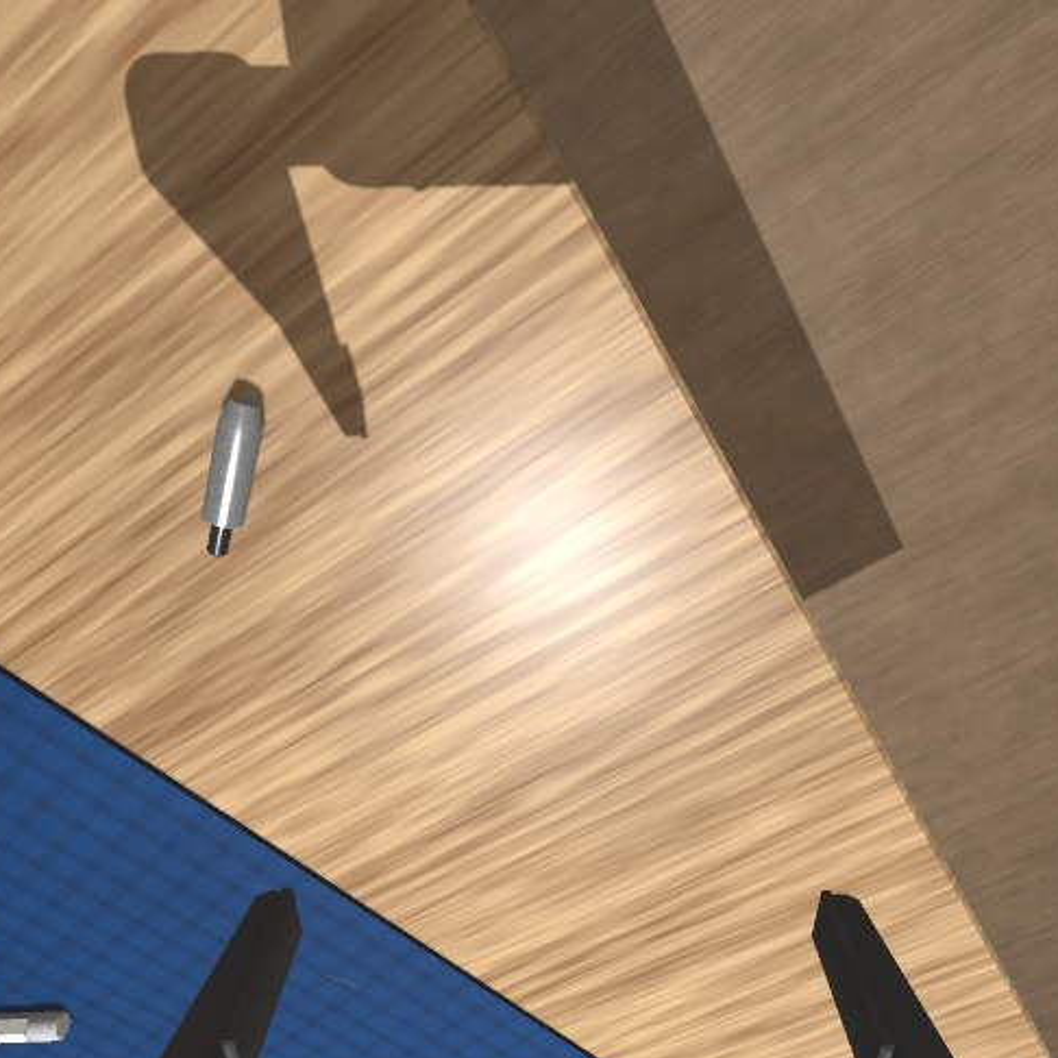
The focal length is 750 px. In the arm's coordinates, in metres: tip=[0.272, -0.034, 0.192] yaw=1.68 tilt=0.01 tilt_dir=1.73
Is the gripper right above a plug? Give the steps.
Plug: at (231, 471)
Going straight down, the gripper lands at: (550, 591)
Gap right in the picture ≈ -0.082 m
Gap up in the picture ≈ 0.040 m
Picture right, in the arm's axes = (cos(yaw), sin(yaw)) = (cos(1.68), sin(1.68)) = (-0.109, 0.994)
Picture up, in the arm's axes = (-sin(yaw), cos(yaw)) = (-0.994, -0.109)
Move = gap right × picture right + gap up × picture up = -0.082 × (-0.109, 0.994) + 0.040 × (-0.994, -0.109) = (-0.031, -0.086) m
Target = tip + move = (0.272, -0.034) + (-0.031, -0.086) = (0.241, -0.120) m
Length of the move = √((-0.031)² + (-0.086)²) = 0.091 m
Lined up (within 0.02 m)? 0.091 ≥ 0.02, so no
